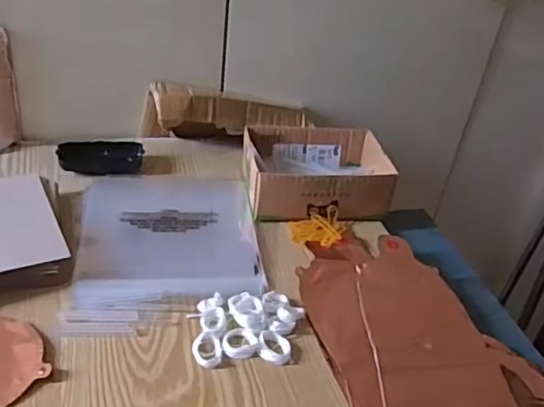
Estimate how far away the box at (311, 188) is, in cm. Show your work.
Endpoints: (243, 174), (398, 174)
Physical size ≈ 20.7 cm
Size in the image = 398 - 243 = 155 px
Focal length ≈ 570 px
Depth = focal length · physical size / size in the image = 570 · 20.7 / 155 = 76.1 cm
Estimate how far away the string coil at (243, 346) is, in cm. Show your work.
Endpoints: (221, 343), (258, 343)
Physical size ≈ 3.6 cm
Size in the image = 258 - 221 = 37 px
Depth = focal length · physical size / size in the image = 570 · 3.6 / 37 = 55.5 cm
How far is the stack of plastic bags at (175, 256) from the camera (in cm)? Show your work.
Endpoints: (71, 281), (266, 281)
Physical size ≈ 23.1 cm
Size in the image = 266 - 71 = 195 px
Depth = focal length · physical size / size in the image = 570 · 23.1 / 195 = 67.5 cm
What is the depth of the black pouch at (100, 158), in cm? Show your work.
Endpoints: (56, 154), (144, 154)
Physical size ≈ 12.0 cm
Size in the image = 144 - 56 = 88 px
Depth = focal length · physical size / size in the image = 570 · 12.0 / 88 = 77.7 cm
